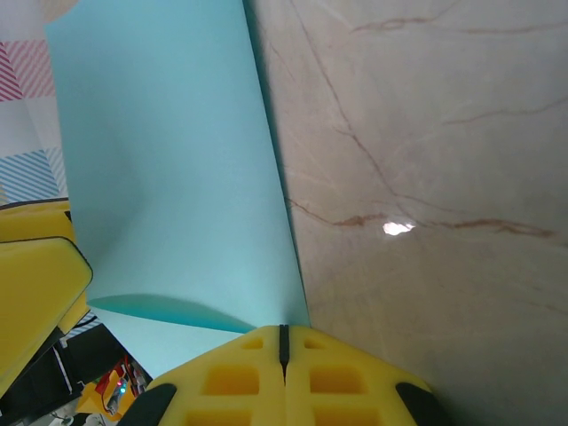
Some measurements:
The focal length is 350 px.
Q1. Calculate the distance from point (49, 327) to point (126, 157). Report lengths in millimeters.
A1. The distance is about 52 millimeters.

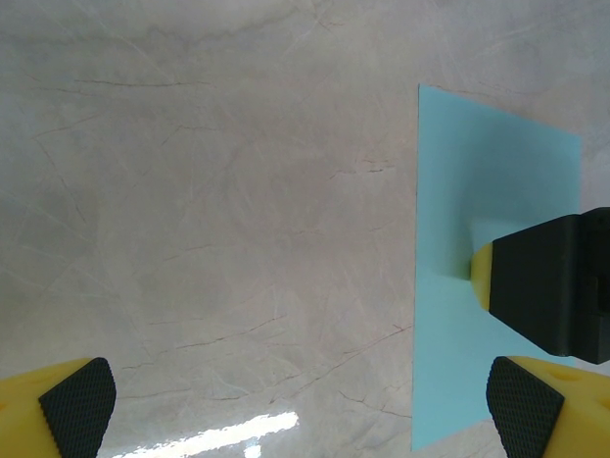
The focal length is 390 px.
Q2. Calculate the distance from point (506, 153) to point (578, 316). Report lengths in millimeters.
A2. The distance is about 119 millimeters.

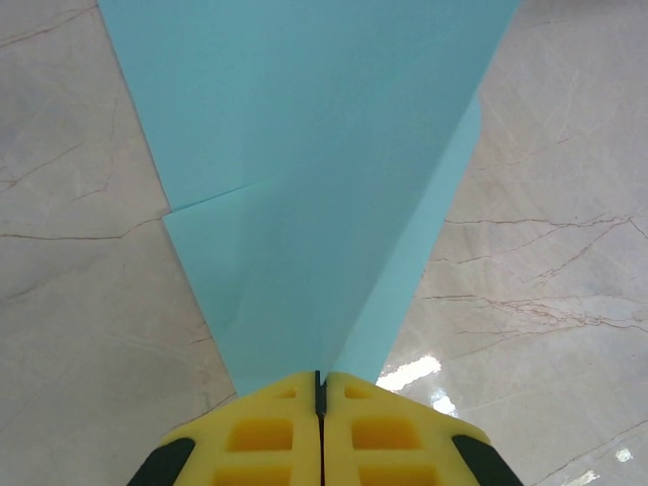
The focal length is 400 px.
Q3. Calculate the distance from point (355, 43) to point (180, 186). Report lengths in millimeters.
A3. The distance is about 64 millimeters.

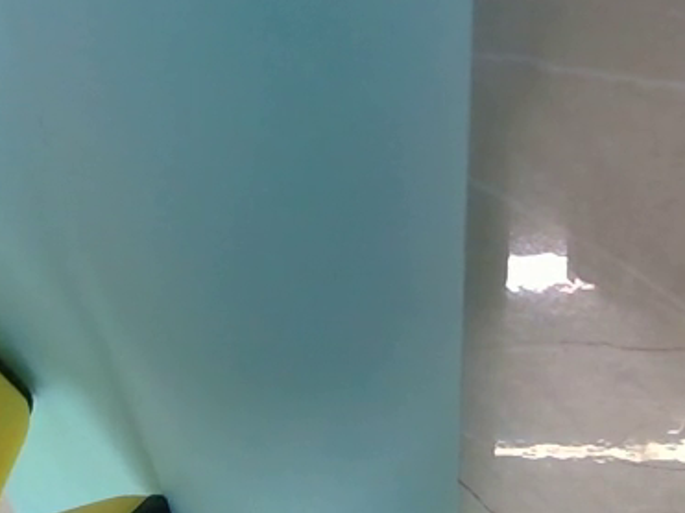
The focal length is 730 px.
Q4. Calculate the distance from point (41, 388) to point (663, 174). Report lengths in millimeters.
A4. The distance is about 90 millimeters.

